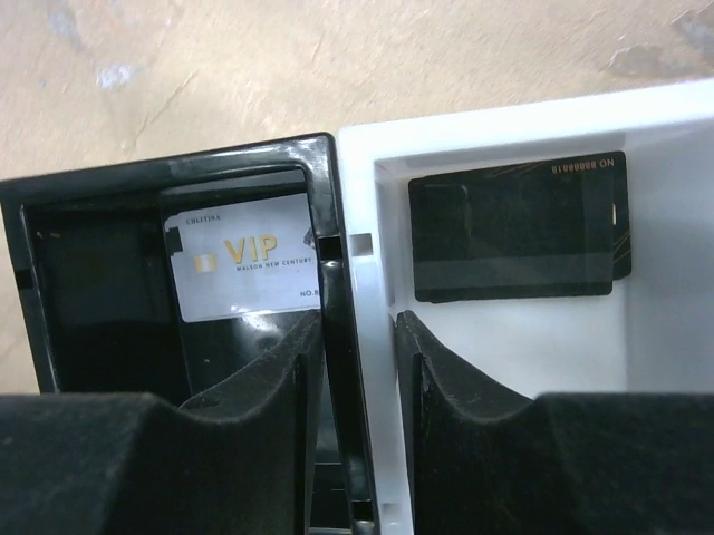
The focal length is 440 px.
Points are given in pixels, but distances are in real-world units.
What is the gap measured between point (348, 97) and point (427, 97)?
36 mm

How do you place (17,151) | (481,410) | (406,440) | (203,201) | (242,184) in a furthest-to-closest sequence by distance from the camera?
(17,151)
(203,201)
(242,184)
(406,440)
(481,410)

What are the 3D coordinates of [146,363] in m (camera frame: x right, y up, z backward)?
(-0.097, -0.040, -0.194)

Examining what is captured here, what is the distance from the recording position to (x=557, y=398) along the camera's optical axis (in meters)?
0.034

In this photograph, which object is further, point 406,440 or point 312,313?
point 312,313

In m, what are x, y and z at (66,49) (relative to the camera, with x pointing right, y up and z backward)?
(-0.151, 0.114, -0.220)

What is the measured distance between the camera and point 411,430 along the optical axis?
99mm

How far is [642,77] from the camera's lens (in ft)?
0.600

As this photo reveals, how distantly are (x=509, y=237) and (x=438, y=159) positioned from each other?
0.069m

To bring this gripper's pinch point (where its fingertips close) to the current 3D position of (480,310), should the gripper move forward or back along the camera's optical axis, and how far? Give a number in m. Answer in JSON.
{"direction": "forward", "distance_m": 0.059}

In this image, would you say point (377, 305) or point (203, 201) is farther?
point (203, 201)

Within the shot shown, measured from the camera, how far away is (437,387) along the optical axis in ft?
0.270

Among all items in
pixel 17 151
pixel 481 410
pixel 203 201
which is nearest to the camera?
pixel 481 410

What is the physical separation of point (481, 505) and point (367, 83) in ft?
0.616

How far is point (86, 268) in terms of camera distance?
16.8cm

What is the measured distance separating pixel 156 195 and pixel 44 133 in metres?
0.125

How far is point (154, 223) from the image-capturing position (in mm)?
201

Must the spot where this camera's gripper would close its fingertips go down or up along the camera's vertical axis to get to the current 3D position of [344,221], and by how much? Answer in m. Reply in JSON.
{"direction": "up", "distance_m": 0.031}

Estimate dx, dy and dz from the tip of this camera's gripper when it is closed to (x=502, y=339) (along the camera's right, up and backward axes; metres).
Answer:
(0.067, -0.016, -0.059)

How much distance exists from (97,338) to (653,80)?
0.825 ft

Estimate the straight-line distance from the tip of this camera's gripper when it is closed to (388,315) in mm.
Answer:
17

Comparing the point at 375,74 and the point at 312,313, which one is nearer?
the point at 312,313

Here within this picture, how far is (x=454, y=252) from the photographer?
0.194 meters

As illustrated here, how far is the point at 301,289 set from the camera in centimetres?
20.8

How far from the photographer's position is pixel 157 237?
7.95 inches

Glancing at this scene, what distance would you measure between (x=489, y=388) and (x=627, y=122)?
0.087 meters

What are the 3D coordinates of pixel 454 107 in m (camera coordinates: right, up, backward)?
(0.041, 0.075, -0.196)
